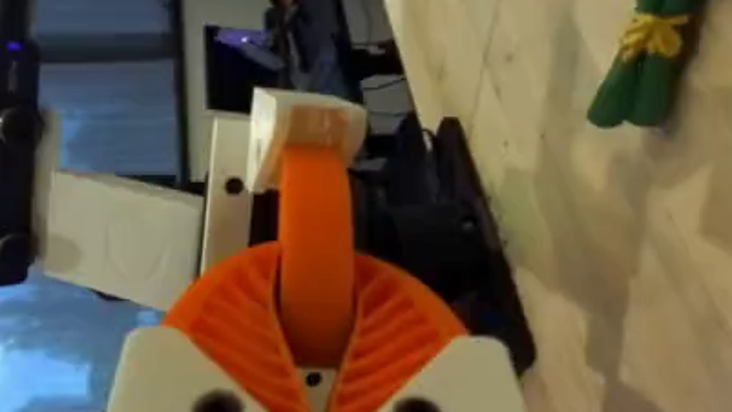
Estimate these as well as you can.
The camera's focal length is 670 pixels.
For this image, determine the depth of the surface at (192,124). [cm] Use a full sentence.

The estimated depth of the surface at (192,124) from the camera is 226 cm.

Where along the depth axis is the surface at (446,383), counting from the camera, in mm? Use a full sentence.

The camera sees the surface at (446,383) at a depth of 119 mm.

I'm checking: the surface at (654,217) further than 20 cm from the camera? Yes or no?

yes

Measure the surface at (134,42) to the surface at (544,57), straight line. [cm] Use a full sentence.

Between the surface at (134,42) and the surface at (544,57), the distance is 225 cm.

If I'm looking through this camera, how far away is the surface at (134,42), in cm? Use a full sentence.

The surface at (134,42) has a depth from the camera of 237 cm.

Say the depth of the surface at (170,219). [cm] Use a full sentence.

The depth of the surface at (170,219) is 29 cm.

